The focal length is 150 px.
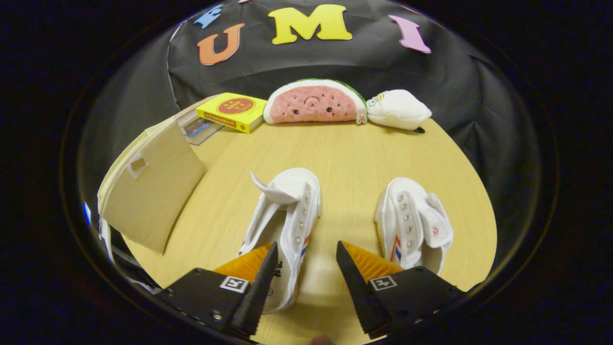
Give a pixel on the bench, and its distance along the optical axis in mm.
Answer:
(345, 153), 320 mm

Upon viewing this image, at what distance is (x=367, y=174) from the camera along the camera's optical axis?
0.859 feet

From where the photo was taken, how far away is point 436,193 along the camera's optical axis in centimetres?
20.2

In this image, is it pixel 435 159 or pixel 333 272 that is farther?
pixel 435 159

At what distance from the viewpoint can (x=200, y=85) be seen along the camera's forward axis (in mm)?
570

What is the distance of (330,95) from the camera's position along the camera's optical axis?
1.183 feet

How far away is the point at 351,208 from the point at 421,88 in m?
0.72

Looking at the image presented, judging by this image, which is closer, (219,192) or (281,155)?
(219,192)

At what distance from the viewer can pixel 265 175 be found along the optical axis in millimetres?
287

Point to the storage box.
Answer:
(153, 191)

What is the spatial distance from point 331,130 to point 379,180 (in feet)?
0.78

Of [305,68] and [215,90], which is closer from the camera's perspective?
[305,68]

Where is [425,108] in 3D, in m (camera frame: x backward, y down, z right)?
(-0.305, -0.217, 0.324)

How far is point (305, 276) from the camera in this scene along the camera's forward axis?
146 millimetres

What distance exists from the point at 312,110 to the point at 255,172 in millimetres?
240

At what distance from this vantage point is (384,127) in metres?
0.42

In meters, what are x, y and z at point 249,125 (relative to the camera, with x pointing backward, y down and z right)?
(-0.413, -0.168, -0.184)

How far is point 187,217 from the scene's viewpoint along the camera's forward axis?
216 mm

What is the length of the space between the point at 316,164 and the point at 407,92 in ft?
1.24
